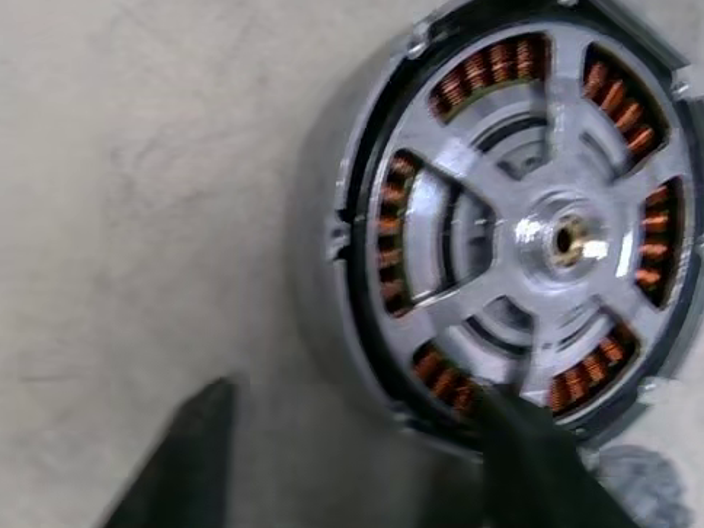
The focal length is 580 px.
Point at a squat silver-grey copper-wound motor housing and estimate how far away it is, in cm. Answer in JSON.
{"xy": [508, 201], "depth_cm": 10.4}
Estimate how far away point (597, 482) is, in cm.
7.3
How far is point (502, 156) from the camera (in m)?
0.11
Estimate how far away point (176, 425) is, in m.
0.08
